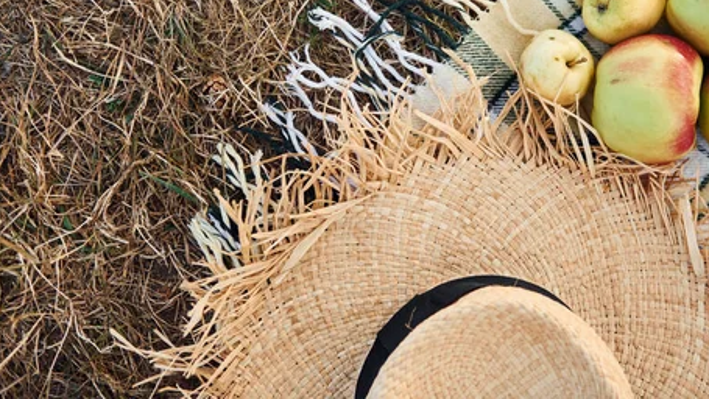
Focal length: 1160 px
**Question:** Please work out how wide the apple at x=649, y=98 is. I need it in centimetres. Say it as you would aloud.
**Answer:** Seven centimetres

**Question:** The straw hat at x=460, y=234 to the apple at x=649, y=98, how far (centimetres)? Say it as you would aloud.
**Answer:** Sixteen centimetres

